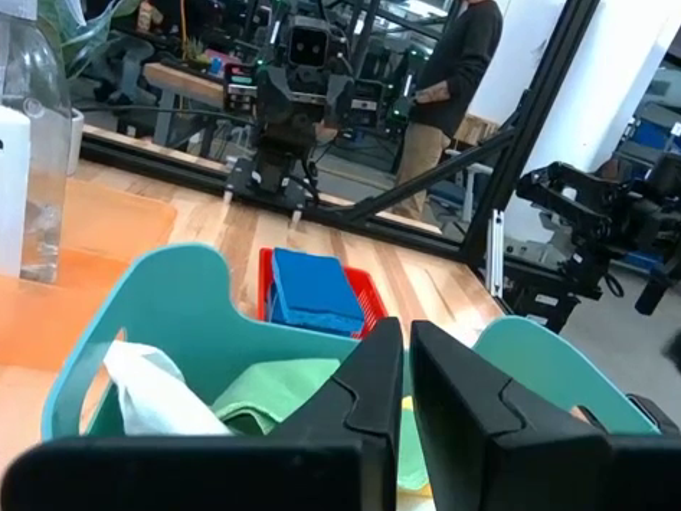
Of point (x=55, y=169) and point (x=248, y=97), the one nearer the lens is point (x=55, y=169).
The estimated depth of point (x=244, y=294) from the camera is 19.2 in.
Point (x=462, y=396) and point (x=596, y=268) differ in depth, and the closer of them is point (x=462, y=396).
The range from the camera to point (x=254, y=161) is 29.1 in.
